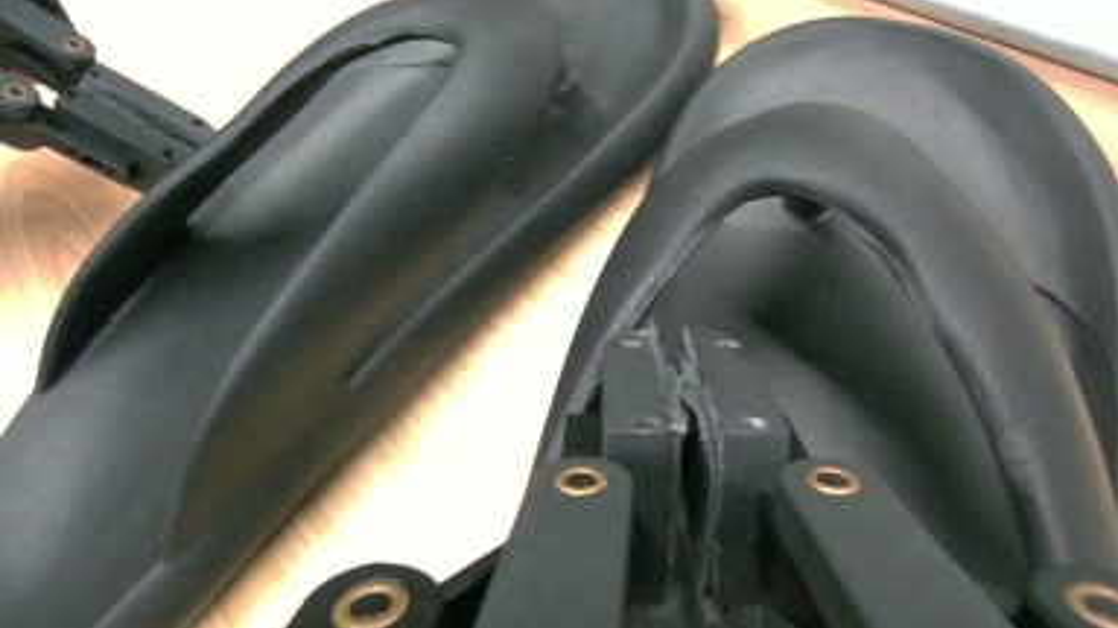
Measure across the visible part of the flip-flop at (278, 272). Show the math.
Actual size ≈ 8.8 cm
Endpoints: (177, 172), (403, 395)
Apparent size = √((403 − 177)² + (395 − 172)²) = 317 px
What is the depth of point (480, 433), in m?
0.173
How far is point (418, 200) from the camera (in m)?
0.145
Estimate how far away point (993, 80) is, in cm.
16.2
